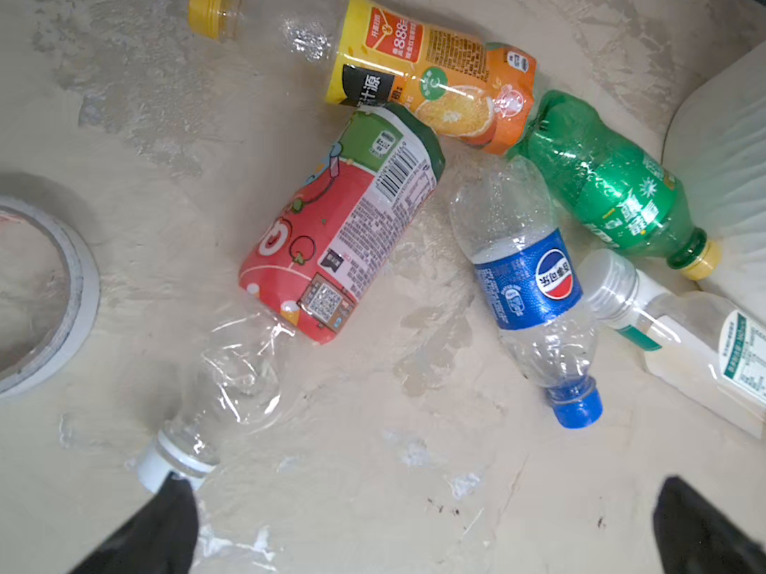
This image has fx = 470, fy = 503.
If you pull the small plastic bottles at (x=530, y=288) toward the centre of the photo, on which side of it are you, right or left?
Left
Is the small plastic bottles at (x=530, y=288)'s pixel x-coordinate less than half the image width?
No
